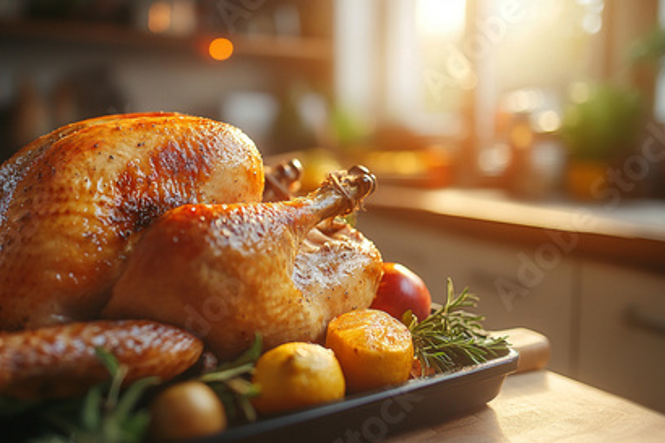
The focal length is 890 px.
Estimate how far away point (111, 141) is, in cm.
71.6
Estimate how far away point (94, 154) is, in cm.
70.0
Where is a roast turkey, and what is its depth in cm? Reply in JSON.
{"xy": [159, 237], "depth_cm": 66.7}
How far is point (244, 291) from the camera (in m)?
0.676
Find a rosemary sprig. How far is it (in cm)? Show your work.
Pixel: (453, 336)
Edges: (411, 331), (506, 341)
Apparent span = sqrt((506 - 411)^2 + (341 - 331)^2) = 96 px
Actual span ≈ 8.0 cm
Depth = focal length * actual span / apparent span = 890 * 8.0 / 96 = 74.2 cm
